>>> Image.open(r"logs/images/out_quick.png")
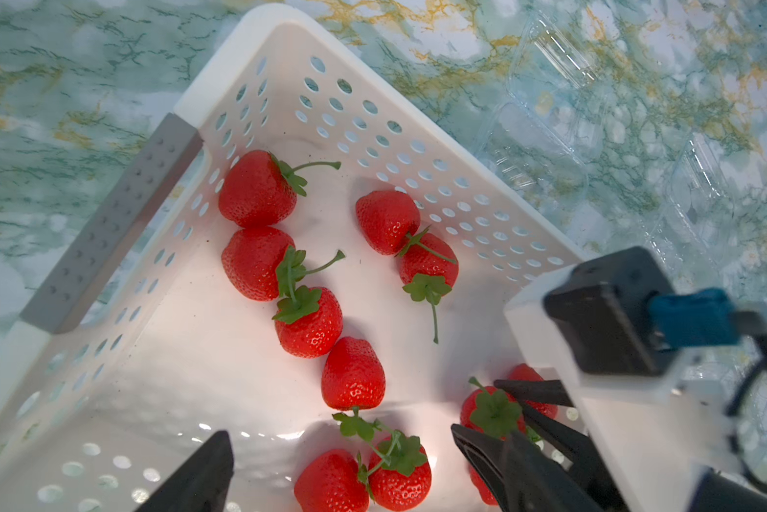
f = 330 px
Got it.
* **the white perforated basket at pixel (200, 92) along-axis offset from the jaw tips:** 8 centimetres
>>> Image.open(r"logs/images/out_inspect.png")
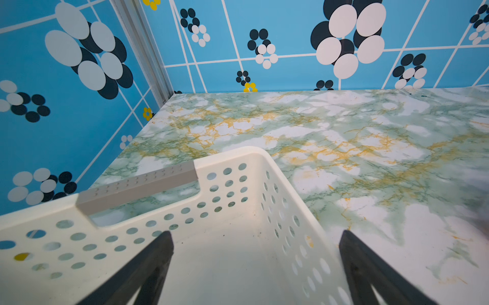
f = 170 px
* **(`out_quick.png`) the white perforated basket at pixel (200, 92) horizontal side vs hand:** left
